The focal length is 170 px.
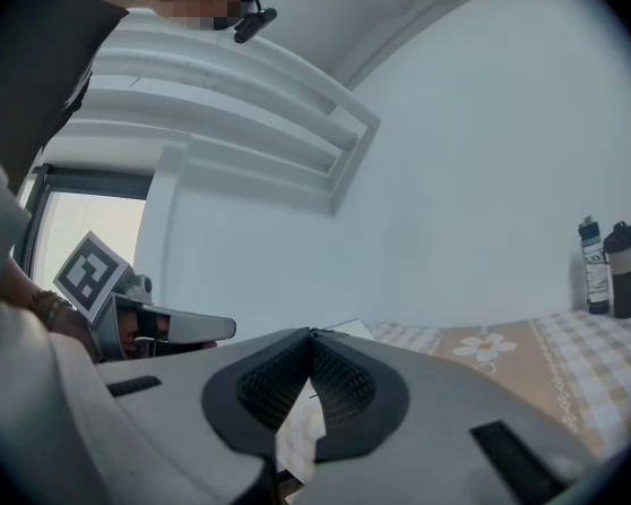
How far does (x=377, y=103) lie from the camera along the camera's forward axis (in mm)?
864

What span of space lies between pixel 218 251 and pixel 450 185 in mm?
1026

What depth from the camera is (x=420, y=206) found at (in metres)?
0.689

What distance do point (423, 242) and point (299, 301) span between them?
2.135 feet

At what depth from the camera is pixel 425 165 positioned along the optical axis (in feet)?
2.161

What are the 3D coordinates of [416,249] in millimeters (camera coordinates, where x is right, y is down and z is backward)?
(449, -10, -698)

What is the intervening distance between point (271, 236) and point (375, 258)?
1.816ft

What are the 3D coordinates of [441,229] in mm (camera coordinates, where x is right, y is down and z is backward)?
(520, -92, -612)

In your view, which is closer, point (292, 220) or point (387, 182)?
point (387, 182)

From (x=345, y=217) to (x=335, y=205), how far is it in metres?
0.148

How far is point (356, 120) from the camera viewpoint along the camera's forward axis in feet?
3.301

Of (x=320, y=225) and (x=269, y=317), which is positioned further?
(x=320, y=225)

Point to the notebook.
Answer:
(346, 328)

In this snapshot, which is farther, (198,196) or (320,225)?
(320,225)

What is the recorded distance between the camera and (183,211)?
2.035ft

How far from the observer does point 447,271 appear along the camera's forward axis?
0.586m

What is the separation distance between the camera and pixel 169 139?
1.855 ft

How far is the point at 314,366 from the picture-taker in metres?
0.095
